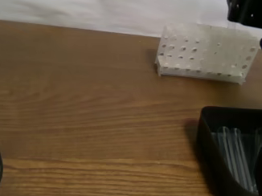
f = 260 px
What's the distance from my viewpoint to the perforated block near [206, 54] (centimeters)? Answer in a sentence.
Along the camera's viewing axis, the perforated block near [206, 54] is 49 centimeters out.
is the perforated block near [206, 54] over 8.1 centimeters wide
Yes.
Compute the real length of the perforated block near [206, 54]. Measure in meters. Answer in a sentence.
The maximum extent of the perforated block near [206, 54] is roughly 0.19 meters.
